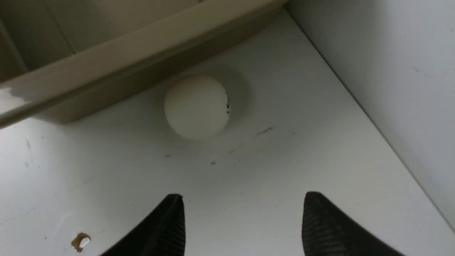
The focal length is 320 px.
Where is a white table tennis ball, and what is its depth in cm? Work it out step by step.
Position in the image: (196, 100)
Edges: (188, 75), (204, 138)
Apparent size = √((204 − 188)² + (138 − 75)²) = 65 px
Real size ≈ 4.0 cm
Distance = focal length × real size ÷ apparent size = 320 × 4.0 ÷ 65 = 19.7 cm
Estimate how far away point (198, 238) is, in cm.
19.8
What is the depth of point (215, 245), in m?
0.198
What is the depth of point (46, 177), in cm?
19.4
